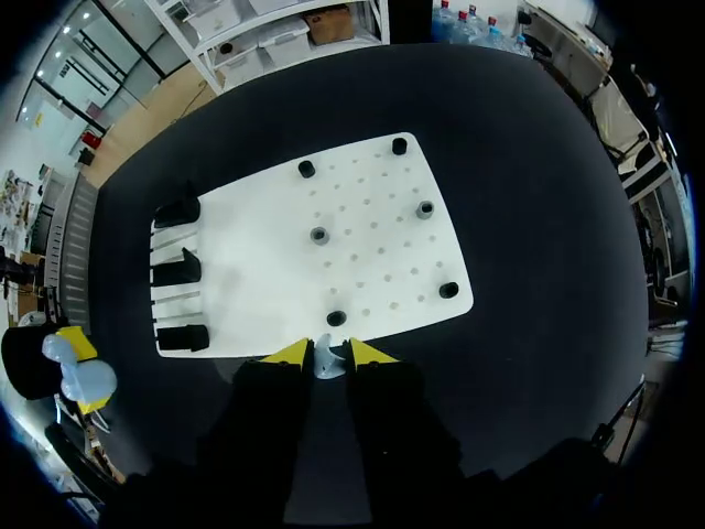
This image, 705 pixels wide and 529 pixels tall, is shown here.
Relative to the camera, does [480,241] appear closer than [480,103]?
Yes

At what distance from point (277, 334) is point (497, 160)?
25.3cm

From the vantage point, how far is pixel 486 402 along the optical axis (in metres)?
0.137

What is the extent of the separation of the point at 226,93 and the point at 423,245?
336 mm

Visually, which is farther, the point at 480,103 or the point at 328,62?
the point at 328,62

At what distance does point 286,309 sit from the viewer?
0.170 metres

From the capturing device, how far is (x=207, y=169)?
219 mm

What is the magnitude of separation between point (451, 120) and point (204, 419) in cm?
39.8

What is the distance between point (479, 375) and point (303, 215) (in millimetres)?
194

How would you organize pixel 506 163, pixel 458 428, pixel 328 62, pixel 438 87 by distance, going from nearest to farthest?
pixel 458 428 < pixel 506 163 < pixel 438 87 < pixel 328 62

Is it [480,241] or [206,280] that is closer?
[480,241]

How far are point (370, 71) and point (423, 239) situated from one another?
22.3 centimetres

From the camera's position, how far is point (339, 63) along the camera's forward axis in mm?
228

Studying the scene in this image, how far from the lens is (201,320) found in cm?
18.0

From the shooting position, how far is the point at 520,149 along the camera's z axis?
0.172 m

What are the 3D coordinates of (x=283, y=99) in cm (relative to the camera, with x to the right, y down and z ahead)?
(-6.4, -18.6, 22.4)

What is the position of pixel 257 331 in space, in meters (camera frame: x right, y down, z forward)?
(-0.064, 0.059, 0.171)

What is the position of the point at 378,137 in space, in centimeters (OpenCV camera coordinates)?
(3.7, -11.1, 19.4)

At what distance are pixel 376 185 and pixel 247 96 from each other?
8.88 inches

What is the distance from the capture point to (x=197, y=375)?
176mm

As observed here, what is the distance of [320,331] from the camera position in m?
0.163

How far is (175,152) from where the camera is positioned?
0.239m

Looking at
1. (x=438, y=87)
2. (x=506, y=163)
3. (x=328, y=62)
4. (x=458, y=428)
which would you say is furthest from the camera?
(x=328, y=62)
